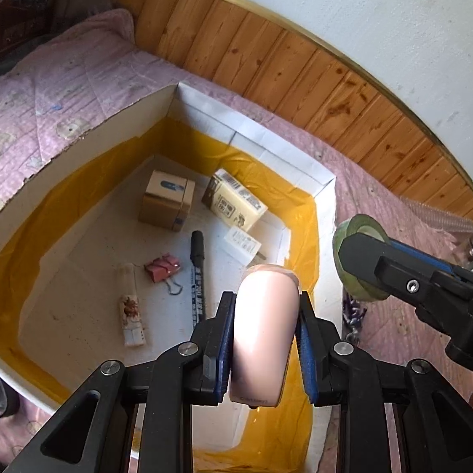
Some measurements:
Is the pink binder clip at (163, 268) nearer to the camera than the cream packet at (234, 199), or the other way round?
The pink binder clip
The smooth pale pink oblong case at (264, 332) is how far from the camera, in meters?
Approx. 0.086 m
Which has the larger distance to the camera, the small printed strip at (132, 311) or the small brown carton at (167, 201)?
The small brown carton
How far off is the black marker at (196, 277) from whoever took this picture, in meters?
Approx. 0.252 m
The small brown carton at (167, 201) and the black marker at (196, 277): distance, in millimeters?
Approx. 82 mm
